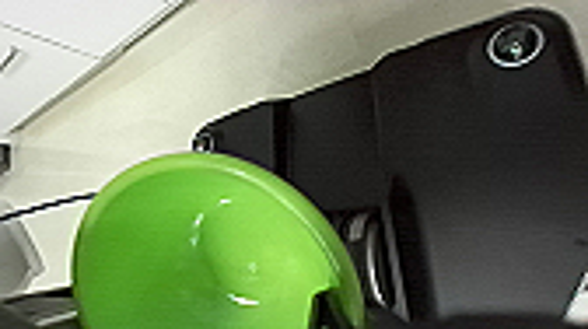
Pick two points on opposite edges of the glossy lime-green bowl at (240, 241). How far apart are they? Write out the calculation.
Real size ≈ 12.0 cm
Edge pixels: (78, 241), (337, 241)
Size in pixels = 337 - 78 = 259 px
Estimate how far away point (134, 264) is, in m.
0.156
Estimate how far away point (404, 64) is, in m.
0.451
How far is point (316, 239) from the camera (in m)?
0.133
